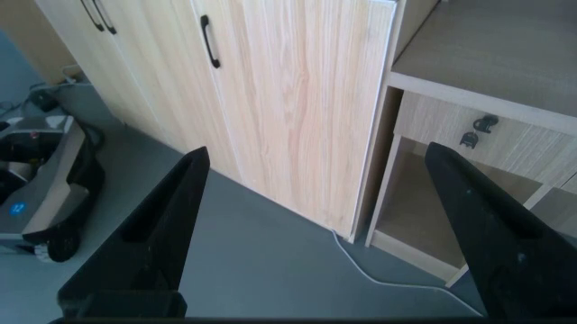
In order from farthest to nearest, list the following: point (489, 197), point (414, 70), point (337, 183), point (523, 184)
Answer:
1. point (337, 183)
2. point (523, 184)
3. point (414, 70)
4. point (489, 197)

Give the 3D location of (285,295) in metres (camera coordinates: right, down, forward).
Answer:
(-0.017, 0.407, 0.943)

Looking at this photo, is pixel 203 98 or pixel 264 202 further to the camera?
pixel 264 202

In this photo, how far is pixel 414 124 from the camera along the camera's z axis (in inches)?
22.61

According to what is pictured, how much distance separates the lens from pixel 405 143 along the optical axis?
2.240 ft

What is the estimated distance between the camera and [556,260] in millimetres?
74

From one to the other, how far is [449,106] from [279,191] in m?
0.62

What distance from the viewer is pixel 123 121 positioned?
133.3cm

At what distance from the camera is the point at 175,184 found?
0.354 feet

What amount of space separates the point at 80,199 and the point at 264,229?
2.195 ft

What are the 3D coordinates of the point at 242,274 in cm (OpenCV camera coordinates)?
(-16.2, 35.5, 98.2)

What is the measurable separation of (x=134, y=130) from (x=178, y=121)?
470 millimetres

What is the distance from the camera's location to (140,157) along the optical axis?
1.27m

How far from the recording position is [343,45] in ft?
1.71

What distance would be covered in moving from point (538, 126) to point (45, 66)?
1.98 meters

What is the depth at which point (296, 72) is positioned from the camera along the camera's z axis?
0.62 metres

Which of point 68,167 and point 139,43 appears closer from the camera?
point 139,43

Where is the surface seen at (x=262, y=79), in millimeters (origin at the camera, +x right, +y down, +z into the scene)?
(-64, -205, 678)

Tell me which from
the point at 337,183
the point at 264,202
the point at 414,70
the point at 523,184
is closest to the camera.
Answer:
the point at 414,70

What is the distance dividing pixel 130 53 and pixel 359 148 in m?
0.74

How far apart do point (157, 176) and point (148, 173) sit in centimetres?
5.3

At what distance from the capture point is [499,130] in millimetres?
499

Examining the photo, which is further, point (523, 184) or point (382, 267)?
point (382, 267)
